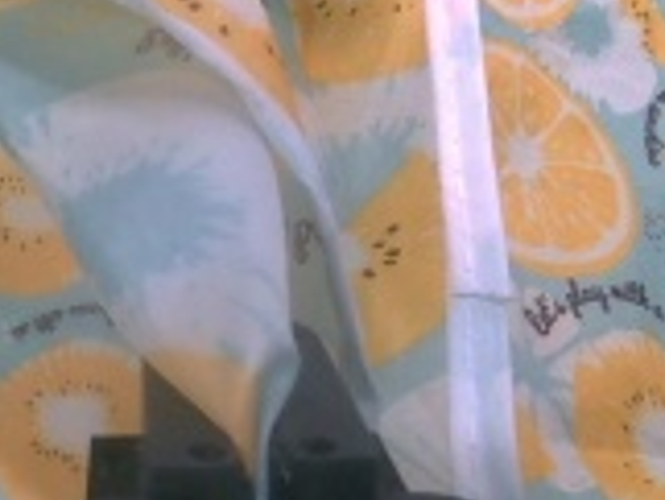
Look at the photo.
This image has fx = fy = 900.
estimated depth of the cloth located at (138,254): 97 mm
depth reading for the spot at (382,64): 149 mm
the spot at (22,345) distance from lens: 199 mm
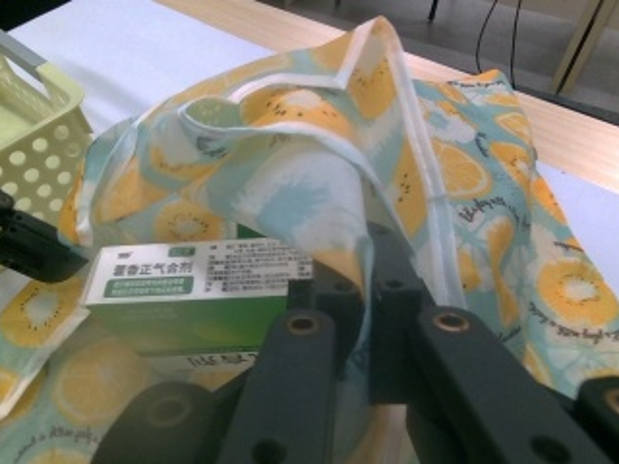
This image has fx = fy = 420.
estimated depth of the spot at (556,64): 1437 mm
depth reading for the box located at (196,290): 151 mm
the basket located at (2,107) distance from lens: 400 mm
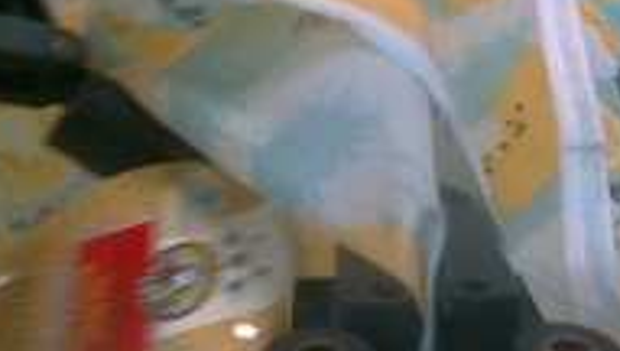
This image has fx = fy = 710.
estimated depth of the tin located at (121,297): 129 mm
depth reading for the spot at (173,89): 135 mm
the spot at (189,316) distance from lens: 116 mm
